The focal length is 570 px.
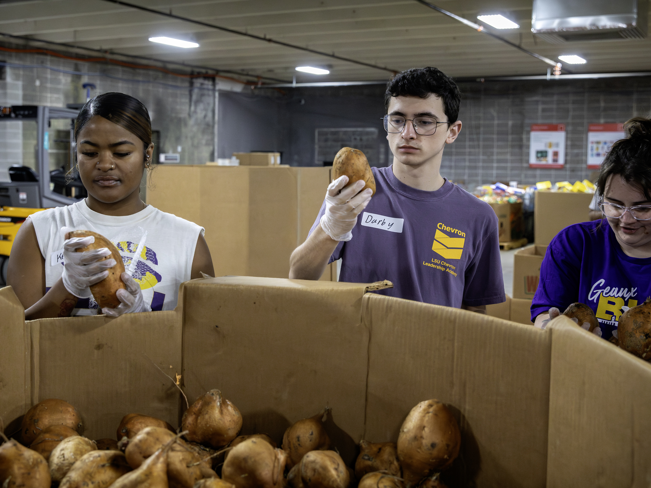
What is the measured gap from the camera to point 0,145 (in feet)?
28.1

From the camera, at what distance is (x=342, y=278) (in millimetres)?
1624

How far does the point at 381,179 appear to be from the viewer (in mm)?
1715

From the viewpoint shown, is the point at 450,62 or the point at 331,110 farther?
the point at 331,110

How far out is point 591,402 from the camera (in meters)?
0.82

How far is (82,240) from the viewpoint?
1.14 metres

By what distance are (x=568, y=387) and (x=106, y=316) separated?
0.85 meters

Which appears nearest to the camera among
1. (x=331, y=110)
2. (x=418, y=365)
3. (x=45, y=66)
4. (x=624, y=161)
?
(x=418, y=365)

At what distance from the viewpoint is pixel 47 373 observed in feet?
3.68

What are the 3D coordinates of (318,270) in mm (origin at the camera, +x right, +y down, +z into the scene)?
(-17, 69, 1491)

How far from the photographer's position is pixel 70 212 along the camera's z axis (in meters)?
1.51

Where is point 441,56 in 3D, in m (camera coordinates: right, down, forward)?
(1.99, -3.23, 9.74)

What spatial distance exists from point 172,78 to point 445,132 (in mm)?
11045

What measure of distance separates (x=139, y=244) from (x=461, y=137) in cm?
1225

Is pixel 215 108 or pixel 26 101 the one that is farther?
pixel 215 108

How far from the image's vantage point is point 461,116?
12.8m

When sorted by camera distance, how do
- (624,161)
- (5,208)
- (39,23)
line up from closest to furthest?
(624,161), (5,208), (39,23)

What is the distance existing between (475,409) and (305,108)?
1425cm

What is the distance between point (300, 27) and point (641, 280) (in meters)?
7.16

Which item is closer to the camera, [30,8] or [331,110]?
[30,8]

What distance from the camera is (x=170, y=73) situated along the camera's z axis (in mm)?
11505

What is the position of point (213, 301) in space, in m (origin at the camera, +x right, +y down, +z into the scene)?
(-0.23, 0.12, 1.16)

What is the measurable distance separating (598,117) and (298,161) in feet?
23.6
